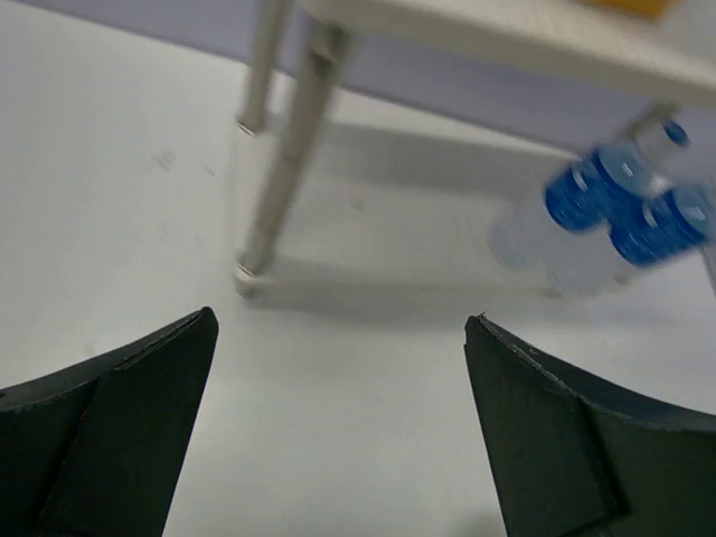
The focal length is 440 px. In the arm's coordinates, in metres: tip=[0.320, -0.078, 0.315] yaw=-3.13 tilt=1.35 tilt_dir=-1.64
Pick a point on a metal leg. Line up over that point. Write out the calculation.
Metal leg: at (329, 41)
Where the gripper would land: (237, 423)
Gap right in the image ≈ -0.013 m (measured parallel to the ground, though from here the point appears right of the landing spot)
Gap up in the image ≈ 0.119 m
Image right, in the arm's axes = (cos(yaw), sin(yaw)) = (cos(-3.13), sin(-3.13)) = (-1.000, -0.012)
Image up, in the arm's axes = (-sin(yaw), cos(yaw)) = (0.012, -1.000)
Move = gap right × image right + gap up × image up = -0.013 × (-1.000, -0.012) + 0.119 × (0.012, -1.000) = (0.014, -0.119) m
Target = tip + move = (0.320, -0.078) + (0.014, -0.119) = (0.334, -0.197) m
Length of the move = √(0.014² + (-0.119)²) = 0.120 m
Lined up to begin with (within 0.02 m)? 0.120 ≥ 0.02, so no
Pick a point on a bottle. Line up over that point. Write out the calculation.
Bottle: at (597, 189)
Where the gripper would land: (237, 423)
Gap right in the image ≈ 0.256 m
Gap up in the image ≈ 0.181 m
Image right, in the arm's axes = (cos(yaw), sin(yaw)) = (cos(-3.13), sin(-3.13)) = (-1.000, -0.012)
Image up, in the arm's axes = (-sin(yaw), cos(yaw)) = (0.012, -1.000)
Move = gap right × image right + gap up × image up = 0.256 × (-1.000, -0.012) + 0.181 × (0.012, -1.000) = (-0.254, -0.184) m
Target = tip + move = (0.320, -0.078) + (-0.254, -0.184) = (0.066, -0.262) m
Length of the move = √((-0.254)² + (-0.184)²) = 0.314 m
Lined up to begin with (within 0.02 m)? 0.314 ≥ 0.02, so no
